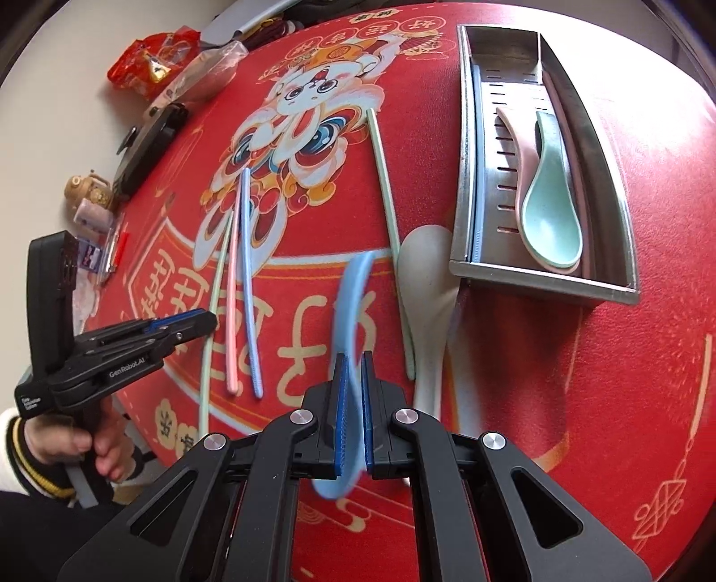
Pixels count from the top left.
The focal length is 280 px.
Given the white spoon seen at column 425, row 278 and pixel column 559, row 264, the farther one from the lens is the white spoon seen at column 425, row 278.
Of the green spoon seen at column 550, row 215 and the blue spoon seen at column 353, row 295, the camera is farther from the blue spoon.
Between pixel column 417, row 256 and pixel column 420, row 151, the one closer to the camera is pixel column 417, row 256.
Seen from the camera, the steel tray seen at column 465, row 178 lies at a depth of 121 mm.
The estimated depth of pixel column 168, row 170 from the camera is 386 mm.
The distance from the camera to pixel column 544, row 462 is 103 mm.
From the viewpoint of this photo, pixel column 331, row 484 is 135 mm away.
